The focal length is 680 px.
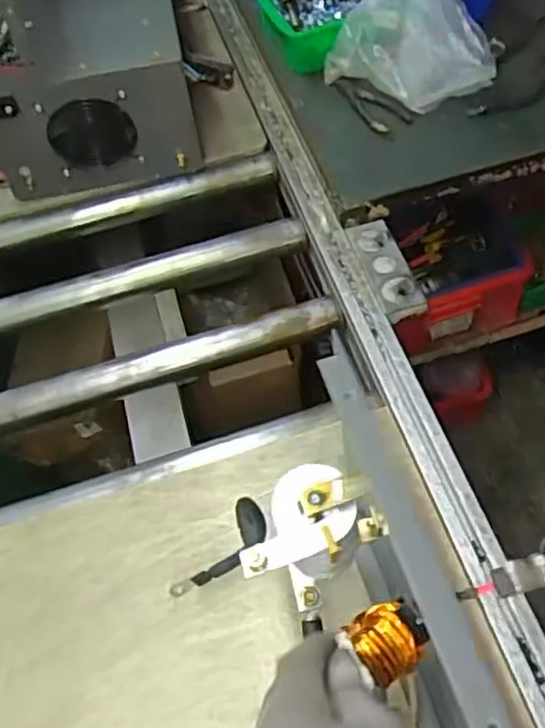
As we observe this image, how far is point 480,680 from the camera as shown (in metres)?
0.35

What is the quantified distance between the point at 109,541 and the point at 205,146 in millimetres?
569

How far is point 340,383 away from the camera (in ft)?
1.48

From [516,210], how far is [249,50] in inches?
22.35

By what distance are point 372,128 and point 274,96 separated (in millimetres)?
177

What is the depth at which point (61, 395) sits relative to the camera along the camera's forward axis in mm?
819

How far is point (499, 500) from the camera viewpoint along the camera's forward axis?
1.36 m

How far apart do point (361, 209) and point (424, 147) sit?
17.0 cm

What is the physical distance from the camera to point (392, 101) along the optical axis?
0.99m

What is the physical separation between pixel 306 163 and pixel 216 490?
0.50 meters

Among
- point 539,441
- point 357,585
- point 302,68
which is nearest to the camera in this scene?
point 357,585

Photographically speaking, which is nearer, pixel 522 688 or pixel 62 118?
pixel 522 688

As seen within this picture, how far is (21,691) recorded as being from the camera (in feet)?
2.06

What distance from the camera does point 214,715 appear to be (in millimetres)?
598

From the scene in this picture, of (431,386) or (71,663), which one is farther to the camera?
(431,386)

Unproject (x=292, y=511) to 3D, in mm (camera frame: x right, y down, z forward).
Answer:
(15, 108, 499)

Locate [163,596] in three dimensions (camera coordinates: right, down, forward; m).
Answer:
(-0.102, 0.219, 0.655)

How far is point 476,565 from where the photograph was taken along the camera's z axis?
0.63 metres

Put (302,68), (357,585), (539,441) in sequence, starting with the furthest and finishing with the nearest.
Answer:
(539,441), (302,68), (357,585)

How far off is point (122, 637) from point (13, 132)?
623mm

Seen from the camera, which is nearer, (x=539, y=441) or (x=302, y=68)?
(x=302, y=68)

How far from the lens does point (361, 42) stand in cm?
100.3

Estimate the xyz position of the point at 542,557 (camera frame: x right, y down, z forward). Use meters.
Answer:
(0.176, 0.126, 0.438)
